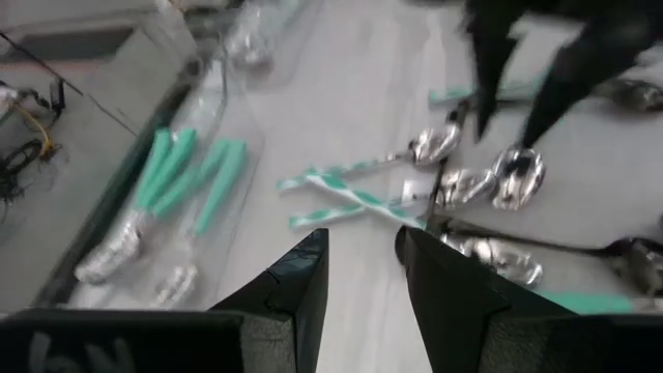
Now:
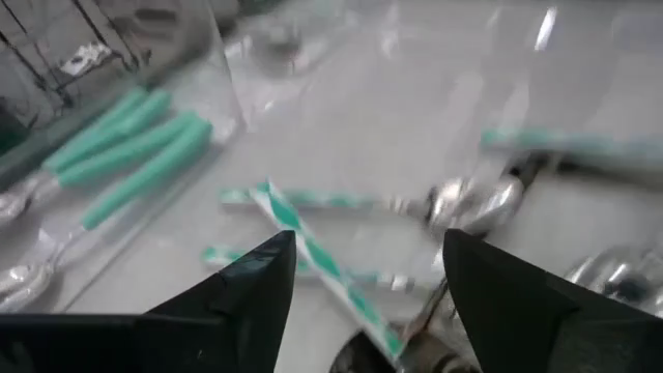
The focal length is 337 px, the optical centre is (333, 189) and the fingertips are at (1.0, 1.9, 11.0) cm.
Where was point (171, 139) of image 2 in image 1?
[219, 160]
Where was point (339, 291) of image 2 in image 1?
[384, 210]
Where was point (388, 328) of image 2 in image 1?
[416, 219]
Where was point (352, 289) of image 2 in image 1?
[391, 207]
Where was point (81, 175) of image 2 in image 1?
[169, 205]
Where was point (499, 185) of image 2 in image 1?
[447, 128]
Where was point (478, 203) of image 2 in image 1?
[439, 141]
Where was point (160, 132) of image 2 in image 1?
[208, 158]
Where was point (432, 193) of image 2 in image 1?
[411, 144]
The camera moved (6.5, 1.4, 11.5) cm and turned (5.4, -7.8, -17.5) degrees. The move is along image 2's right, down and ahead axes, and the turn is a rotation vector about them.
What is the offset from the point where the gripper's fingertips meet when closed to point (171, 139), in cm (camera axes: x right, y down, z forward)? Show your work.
Same point in image 1: (219, 160)
Lens distortion: small
Without the rotation = (219, 160) rotated by (-5.4, 7.8, 17.5) degrees = (277, 167)
Shift in x = 277 - 171 = 106 px
Pixels from centre = 277 - 333 = -56 px
Depth = (focal length × move right - pixels from centre × move ahead) / shift = (337 × 6.5 - (-56) × 11.5) / 106 = (2190.5 - (-644)) / 106 = 2834.5 / 106 = 26.7 cm
Right of the camera ≈ -13.0 cm
Down from the camera ≈ -4.0 cm
From the fingertips = (right, down, depth) - fingertips = (-13.0, -4.0, 26.7) - (1.0, 1.9, 11.0) = (-14.0, -5.9, 15.7) cm
Between the fingers? no
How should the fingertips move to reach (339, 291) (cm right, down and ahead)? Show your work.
Same point in image 1: (384, 210)
Lens distortion: small
Without the rotation = (384, 210) rotated by (-5.4, 7.8, 17.5) degrees = (418, 265)
Shift in x = 418 - 339 = 79 px
Pixels from centre = 418 - 333 = 85 px
Depth = (focal length × move right - pixels from centre × move ahead) / shift = (337 × 6.5 - 85 × 11.5) / 79 = (2190.5 - 977.5) / 79 = 1213 / 79 = 15.4 cm
Right of the camera = (x - centre x) × depth / focal length = (339 - 333) × 15.4 / 337 = 0.3 cm
Down from the camera = (y - centre y) × depth / focal length = (291 - 189) × 15.4 / 337 = 4.7 cm
From the fingertips = (right, down, depth) - fingertips = (0.3, 4.7, 15.4) - (1.0, 1.9, 11.0) = (-0.7, 2.8, 4.4) cm
Between the fingers? no
